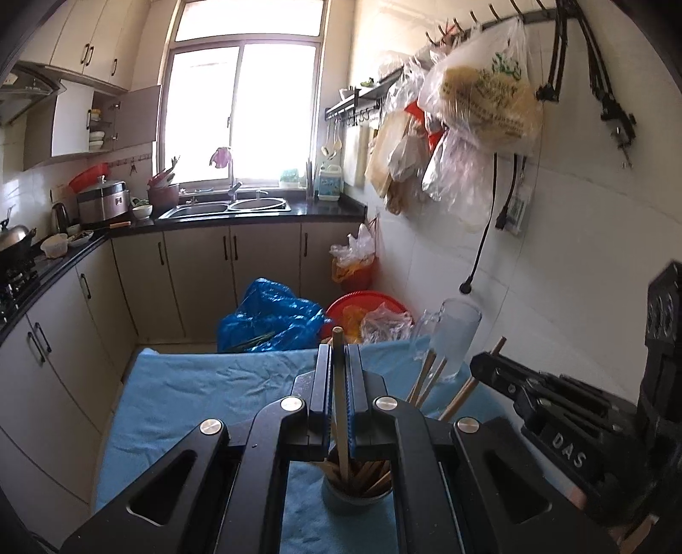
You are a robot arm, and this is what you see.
the surface at 120,327 distance from viewpoint: 111.5 centimeters
estimated depth of the surface at 373,248: 118.7 centimeters
closer to viewer the surface at 274,68 vs the surface at 507,146: the surface at 507,146
farthest of the surface at 427,404 and the surface at 178,430: the surface at 427,404
